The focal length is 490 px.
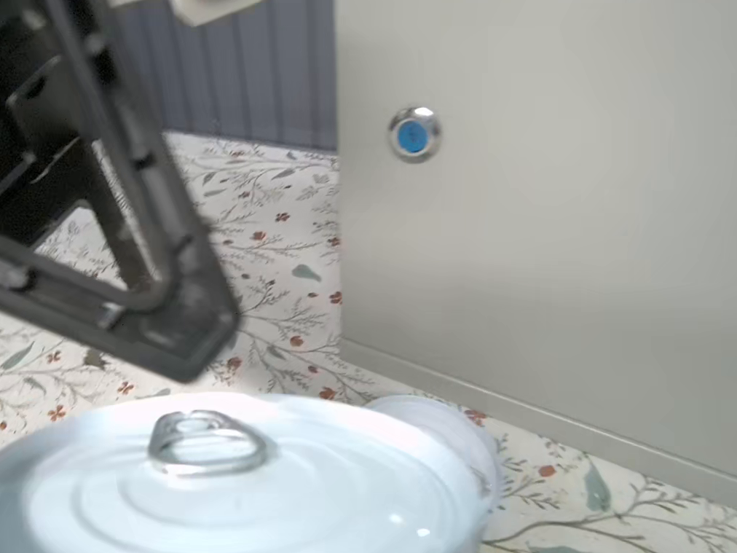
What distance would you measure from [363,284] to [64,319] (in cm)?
27.4

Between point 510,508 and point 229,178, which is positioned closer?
point 510,508

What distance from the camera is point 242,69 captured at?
670mm

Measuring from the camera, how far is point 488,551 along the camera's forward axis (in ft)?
0.934

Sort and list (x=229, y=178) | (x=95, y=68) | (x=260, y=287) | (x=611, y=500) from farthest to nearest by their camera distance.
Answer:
(x=229, y=178) → (x=260, y=287) → (x=611, y=500) → (x=95, y=68)

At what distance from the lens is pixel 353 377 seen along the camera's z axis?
36.9cm

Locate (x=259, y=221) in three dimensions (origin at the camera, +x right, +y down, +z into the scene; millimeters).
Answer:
(-122, -57, 527)

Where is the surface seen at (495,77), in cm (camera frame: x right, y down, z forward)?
(5.0, -8.1, 23.9)

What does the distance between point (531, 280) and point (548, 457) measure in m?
0.111

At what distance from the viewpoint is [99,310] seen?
66 millimetres

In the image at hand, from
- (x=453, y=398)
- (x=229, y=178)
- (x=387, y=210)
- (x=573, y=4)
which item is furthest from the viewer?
(x=229, y=178)

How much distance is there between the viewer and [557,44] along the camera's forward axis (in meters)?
0.225

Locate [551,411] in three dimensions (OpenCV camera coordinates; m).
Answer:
(0.101, 0.075, 0.331)

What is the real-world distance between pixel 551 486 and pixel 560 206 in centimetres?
15.5

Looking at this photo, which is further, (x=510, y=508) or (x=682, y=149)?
(x=510, y=508)

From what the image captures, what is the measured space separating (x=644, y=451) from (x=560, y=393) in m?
0.048

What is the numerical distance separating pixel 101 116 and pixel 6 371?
402mm

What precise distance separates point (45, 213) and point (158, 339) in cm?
11.2

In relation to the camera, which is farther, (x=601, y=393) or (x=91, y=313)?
(x=601, y=393)

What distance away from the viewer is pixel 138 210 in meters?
0.069

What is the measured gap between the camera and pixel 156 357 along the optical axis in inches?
2.76

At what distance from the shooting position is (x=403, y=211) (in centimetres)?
29.2

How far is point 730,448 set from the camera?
300 millimetres
